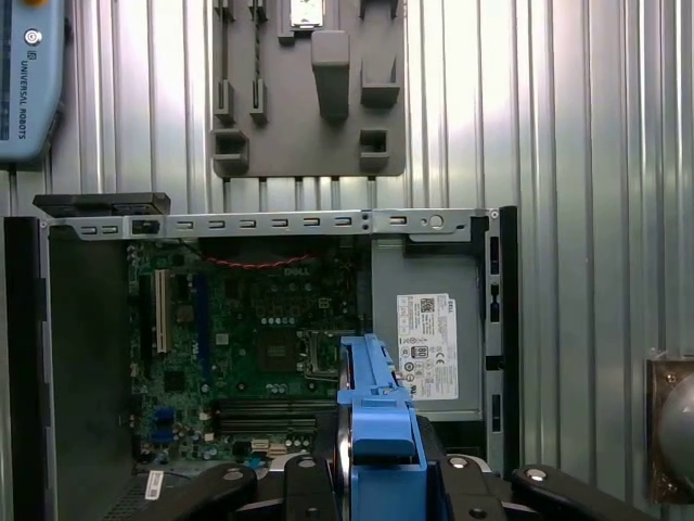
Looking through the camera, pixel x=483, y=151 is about 47.0 cm away.
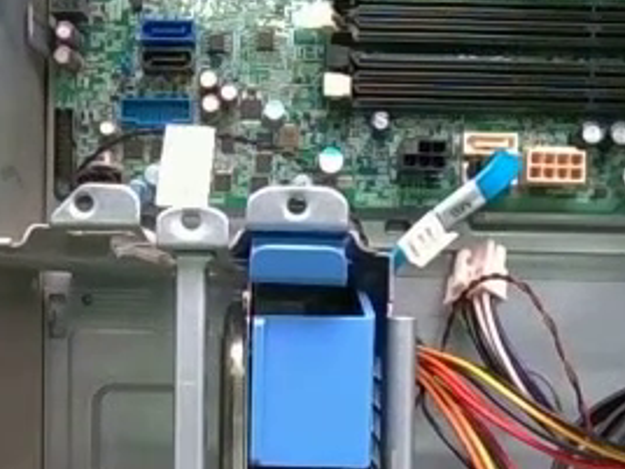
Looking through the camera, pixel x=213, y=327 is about 16.5 cm away.
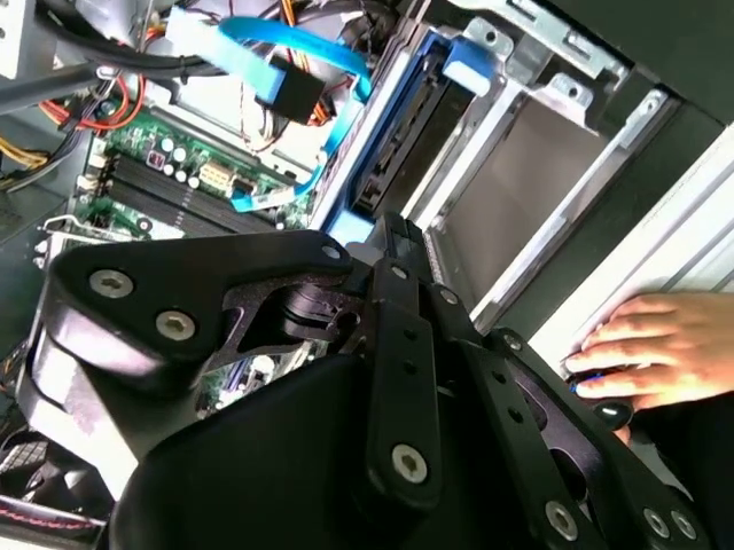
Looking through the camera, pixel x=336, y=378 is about 8.4 cm away.
